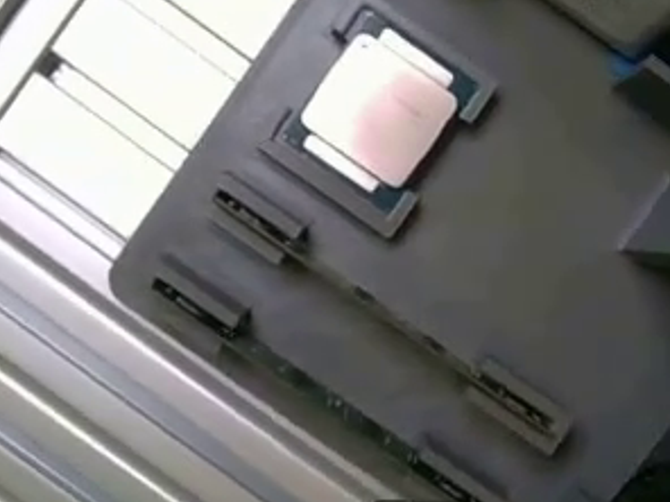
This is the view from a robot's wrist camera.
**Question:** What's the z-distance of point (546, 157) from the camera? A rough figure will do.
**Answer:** 12 inches

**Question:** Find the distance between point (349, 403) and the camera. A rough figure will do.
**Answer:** 12 inches

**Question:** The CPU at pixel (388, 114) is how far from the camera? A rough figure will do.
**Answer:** 12 inches

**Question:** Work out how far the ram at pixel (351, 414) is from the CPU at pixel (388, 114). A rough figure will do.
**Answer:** 4 inches

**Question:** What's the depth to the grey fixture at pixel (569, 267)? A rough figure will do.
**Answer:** 12 inches

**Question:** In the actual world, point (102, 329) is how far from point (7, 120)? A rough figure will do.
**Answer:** 3 inches

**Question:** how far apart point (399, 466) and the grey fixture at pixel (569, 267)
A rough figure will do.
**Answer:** 4 inches

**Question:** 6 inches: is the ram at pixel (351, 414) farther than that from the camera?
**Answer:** yes

